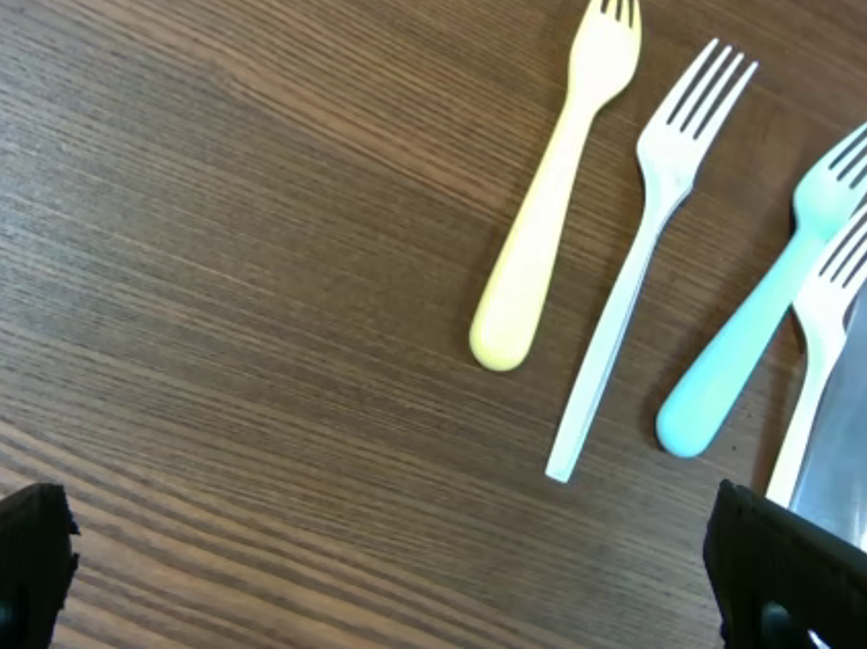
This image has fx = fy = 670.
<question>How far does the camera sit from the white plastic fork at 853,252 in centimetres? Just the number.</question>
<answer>27.1</answer>
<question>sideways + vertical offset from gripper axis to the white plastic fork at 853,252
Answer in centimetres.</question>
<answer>18.9 right; 3.6 down</answer>
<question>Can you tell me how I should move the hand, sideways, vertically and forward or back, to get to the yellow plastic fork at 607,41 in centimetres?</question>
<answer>8.0 right; 4.4 up; 19.1 forward</answer>
